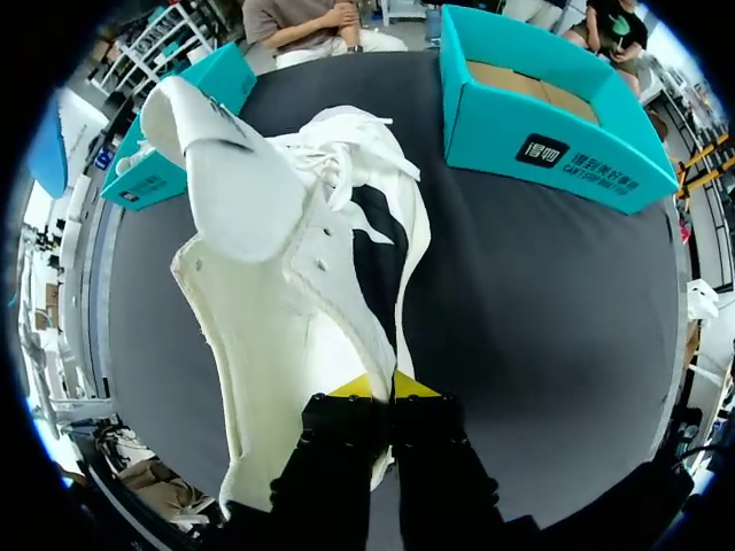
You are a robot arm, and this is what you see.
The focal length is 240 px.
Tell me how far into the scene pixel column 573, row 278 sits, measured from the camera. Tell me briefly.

Looks like 25.3cm.

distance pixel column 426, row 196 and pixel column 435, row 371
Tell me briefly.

I get 20.8cm.

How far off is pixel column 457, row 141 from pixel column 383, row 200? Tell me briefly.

14.6cm or so.

